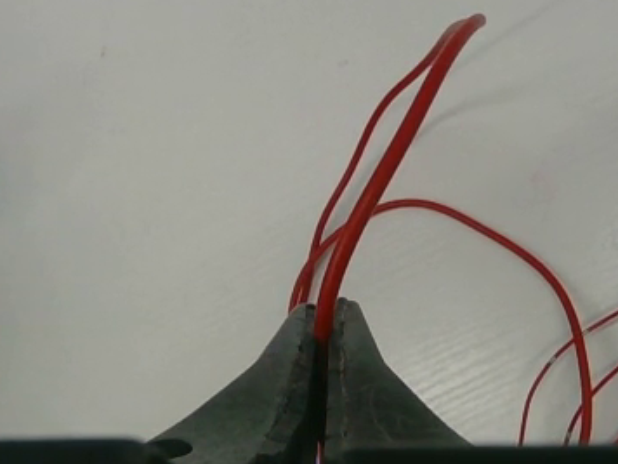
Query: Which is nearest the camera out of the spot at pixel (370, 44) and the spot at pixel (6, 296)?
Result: The spot at pixel (370, 44), it seems.
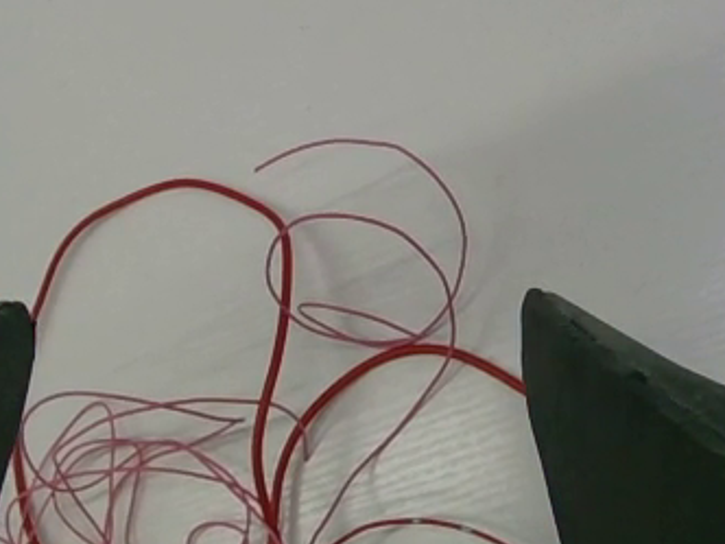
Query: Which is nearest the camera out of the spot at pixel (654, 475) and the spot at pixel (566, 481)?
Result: The spot at pixel (654, 475), it seems.
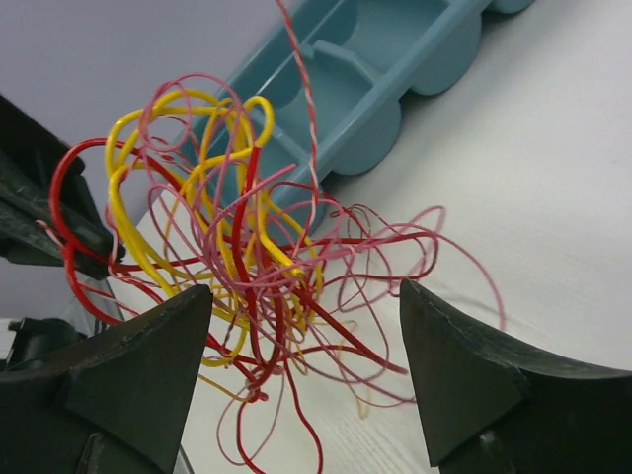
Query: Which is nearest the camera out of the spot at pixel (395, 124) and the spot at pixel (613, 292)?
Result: The spot at pixel (613, 292), it seems.
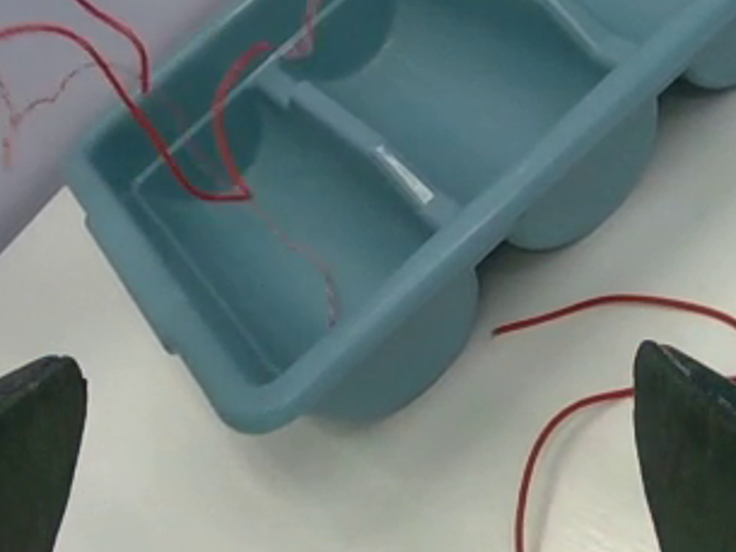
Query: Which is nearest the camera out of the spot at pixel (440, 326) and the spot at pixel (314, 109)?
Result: The spot at pixel (440, 326), it seems.
